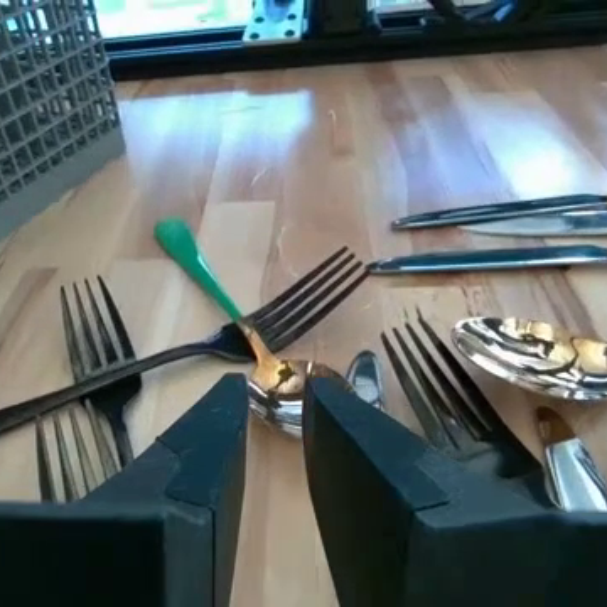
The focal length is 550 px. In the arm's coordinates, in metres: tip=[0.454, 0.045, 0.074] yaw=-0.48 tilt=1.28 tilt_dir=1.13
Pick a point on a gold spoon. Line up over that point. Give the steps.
Gold spoon: at (275, 386)
Where the gripper would land: (297, 586)
Error right in the image: about 0.000 m
Error up in the image: about 0.059 m
Image right, in the arm's axes = (cos(yaw), sin(yaw)) = (cos(-0.48), sin(-0.48)) = (0.887, -0.462)
Image up, in the arm's axes = (-sin(yaw), cos(yaw)) = (0.462, 0.887)
Move = error right * image right + error up * image up = 0.000 * (0.887, -0.462) + 0.059 * (0.462, 0.887) = (0.027, 0.052) m
Target = tip + move = (0.454, 0.045) + (0.027, 0.052) = (0.481, 0.097) m
Length of the move = sqrt(0.027^2 + 0.052^2) = 0.059 m
Lined up before the move (within 0.02 m)? 0.059 >= 0.02, so no
